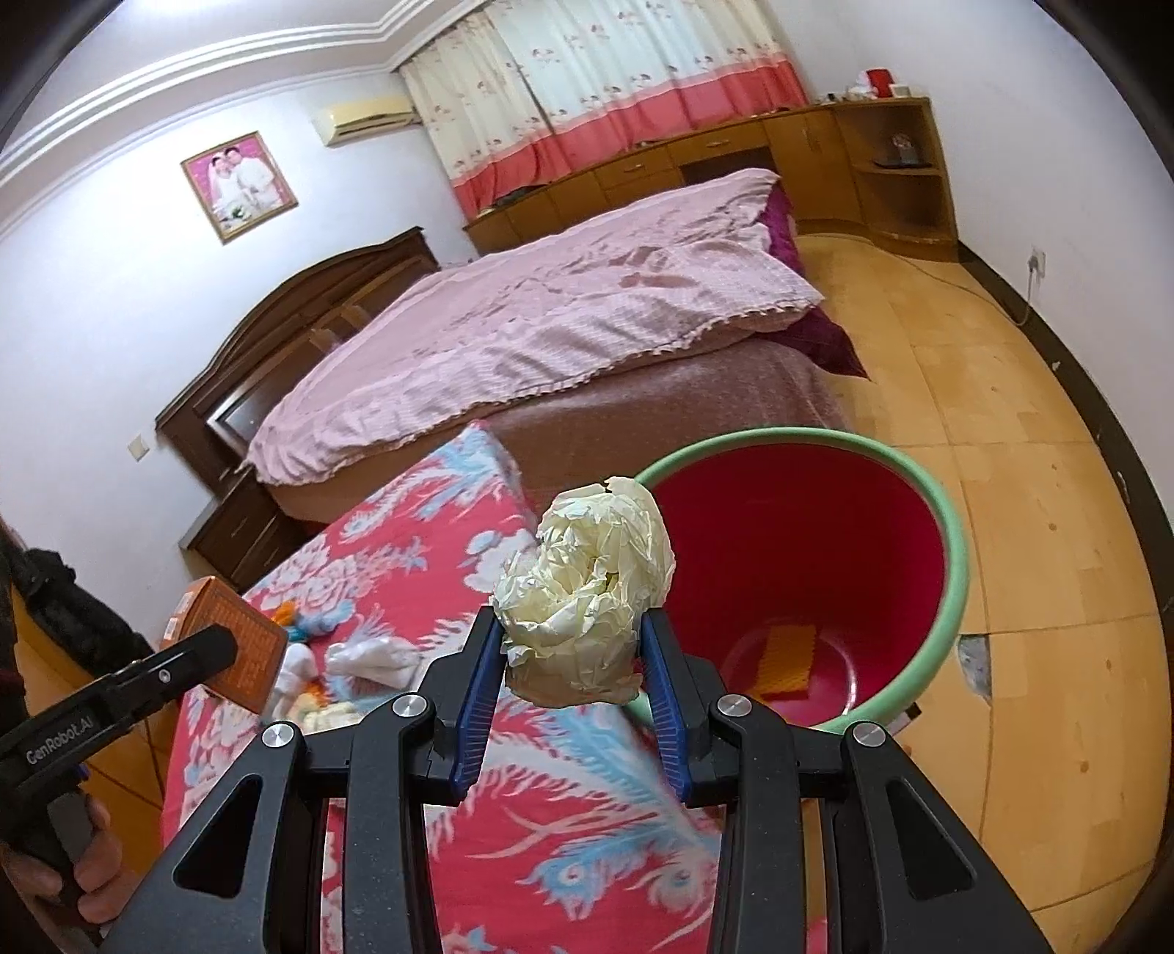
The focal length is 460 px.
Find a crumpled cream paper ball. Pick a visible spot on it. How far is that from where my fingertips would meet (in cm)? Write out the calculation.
Where the fingertips would meet: at (581, 627), depth ~ 12.9 cm
Crumpled cream paper ball: at (587, 595), depth ~ 11.5 cm
Ahead = object depth - fingertip depth = 11.5 - 12.9 = -1.4 cm
Right of the fingertips ~ 0.1 cm
Down from the fingertips ~ -1.3 cm
Total distance = sqrt(ahead**2 + right**2 + down**2) = sqrt((-1.4)**2 + 0.1**2 + (-1.3)**2) = 1.9 cm
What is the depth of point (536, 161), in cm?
253.9
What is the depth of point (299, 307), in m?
1.915
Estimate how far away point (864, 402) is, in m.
1.026
